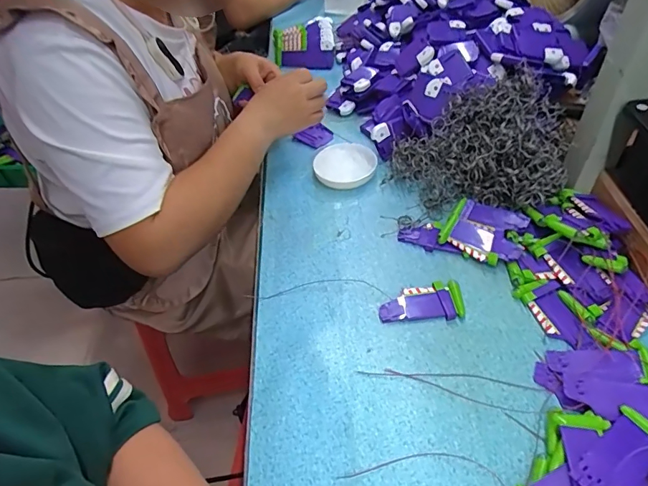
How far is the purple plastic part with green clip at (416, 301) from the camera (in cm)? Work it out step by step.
Endpoints: (378, 308), (463, 301)
True span ≈ 9.4 cm
Span in pixels = √((463 - 378)² + (308 - 301)²) = 85 px
Focal length ≈ 440 px
Distance = focal length · true span / span in pixels = 440 · 9.4 / 85 = 48.7 cm
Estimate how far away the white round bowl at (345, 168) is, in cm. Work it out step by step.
Endpoints: (312, 165), (377, 165)
True span ≈ 9.7 cm
Span in pixels = 377 - 312 = 65 px
Distance = focal length · true span / span in pixels = 440 · 9.7 / 65 = 65.7 cm
